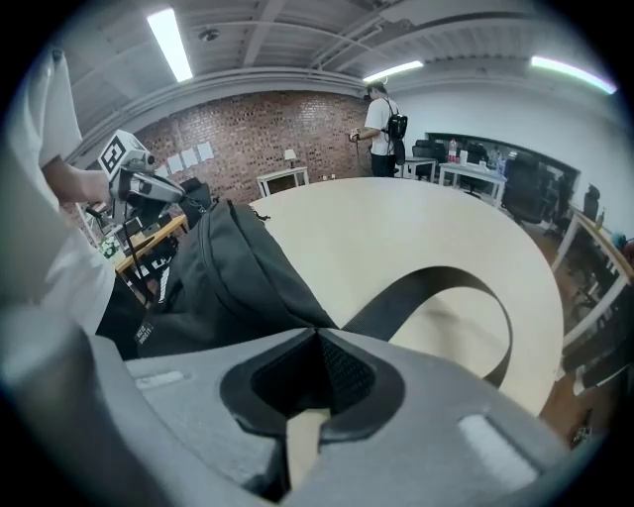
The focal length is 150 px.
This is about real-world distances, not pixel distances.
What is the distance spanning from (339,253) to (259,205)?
507mm

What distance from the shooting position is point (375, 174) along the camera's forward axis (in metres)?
1.558

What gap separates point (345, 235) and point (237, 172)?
2.919 m

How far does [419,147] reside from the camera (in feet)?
8.507

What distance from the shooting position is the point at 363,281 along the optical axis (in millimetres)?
170

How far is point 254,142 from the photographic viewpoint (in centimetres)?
218.2

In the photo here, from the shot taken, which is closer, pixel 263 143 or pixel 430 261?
pixel 430 261

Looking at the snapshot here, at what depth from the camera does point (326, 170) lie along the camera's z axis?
10.494 feet

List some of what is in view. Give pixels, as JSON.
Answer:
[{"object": "strap", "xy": [451, 277]}]

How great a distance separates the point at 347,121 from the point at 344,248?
13.484 ft

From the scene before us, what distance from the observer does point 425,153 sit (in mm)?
2611

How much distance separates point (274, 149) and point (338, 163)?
154.7 cm

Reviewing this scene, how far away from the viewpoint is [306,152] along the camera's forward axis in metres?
2.771

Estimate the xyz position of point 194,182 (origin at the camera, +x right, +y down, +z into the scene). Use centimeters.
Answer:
(-177.3, -102.4, 163.1)

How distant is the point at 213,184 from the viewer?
2.155 meters

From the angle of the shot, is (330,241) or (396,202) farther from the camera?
(396,202)

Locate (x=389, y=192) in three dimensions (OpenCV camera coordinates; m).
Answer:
(0.238, -0.210, 0.455)

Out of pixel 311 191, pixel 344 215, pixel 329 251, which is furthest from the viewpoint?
pixel 311 191
